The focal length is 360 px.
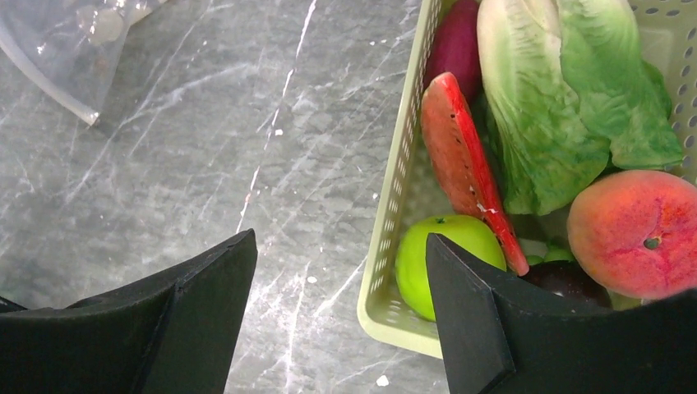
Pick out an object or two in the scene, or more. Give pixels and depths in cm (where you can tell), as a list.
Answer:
- lettuce (560, 107): 22.0 cm
- pale green slotted basket (394, 204)

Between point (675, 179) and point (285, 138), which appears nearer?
point (675, 179)

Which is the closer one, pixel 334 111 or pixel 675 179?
pixel 675 179

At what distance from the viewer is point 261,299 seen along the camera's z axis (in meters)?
0.332

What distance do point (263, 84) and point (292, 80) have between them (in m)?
0.030

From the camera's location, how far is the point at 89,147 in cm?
37.7

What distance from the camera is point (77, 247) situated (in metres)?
0.369

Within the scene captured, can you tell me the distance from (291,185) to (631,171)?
0.258 meters

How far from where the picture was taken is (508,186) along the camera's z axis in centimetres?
26.6

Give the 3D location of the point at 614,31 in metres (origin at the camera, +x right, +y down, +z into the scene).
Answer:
(0.157, -0.099, 0.213)

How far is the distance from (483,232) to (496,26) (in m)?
0.147

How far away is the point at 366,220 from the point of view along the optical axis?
0.322m

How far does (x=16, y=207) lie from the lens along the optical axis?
0.386 meters

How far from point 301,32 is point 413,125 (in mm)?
156

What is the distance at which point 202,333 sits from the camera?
0.097 meters

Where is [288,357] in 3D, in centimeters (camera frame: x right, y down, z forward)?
(-6.0, 14.7, 32.3)

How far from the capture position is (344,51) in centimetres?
33.9
